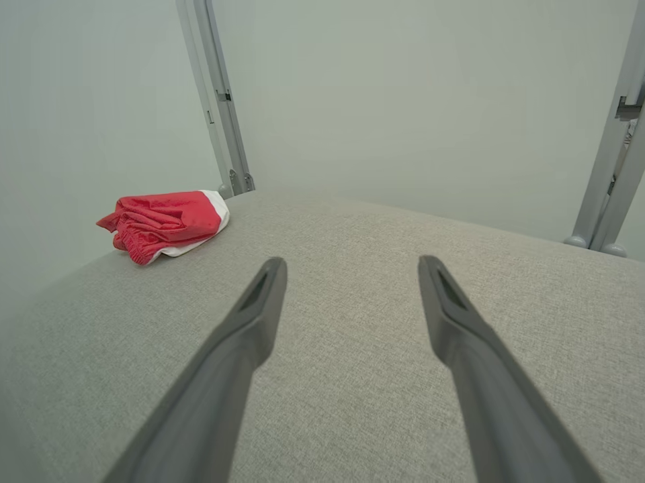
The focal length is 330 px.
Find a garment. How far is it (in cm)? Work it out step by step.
Pixel: (162, 223)
Edges: (112, 232), (226, 223)
Apparent span = √((226 − 112)² + (232 − 223)²) = 114 px
Physical span ≈ 15.6 cm
Distance = focal length × physical span / apparent span = 330 × 15.6 / 114 = 45.2 cm
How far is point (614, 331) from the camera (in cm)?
27.2
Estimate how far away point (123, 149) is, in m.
0.785
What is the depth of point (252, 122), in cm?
103.8
